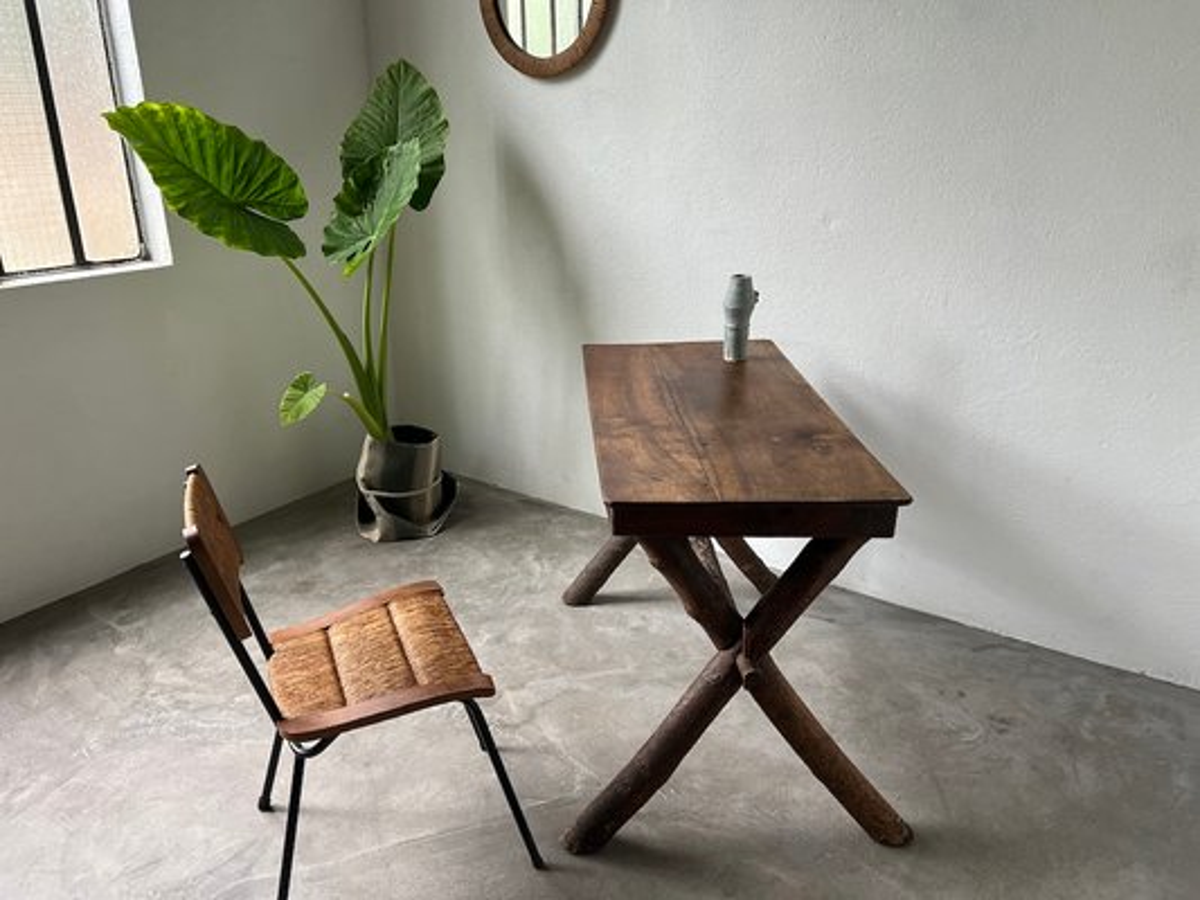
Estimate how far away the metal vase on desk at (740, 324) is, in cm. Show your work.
Edges: (746, 274), (727, 362)
Physical size ≈ 22.7 cm
Apparent size = √((746 - 727)² + (362 - 274)²) = 90 px
Focal length ≈ 880 px
Depth = focal length · physical size / apparent size = 880 · 22.7 / 90 = 222.0 cm
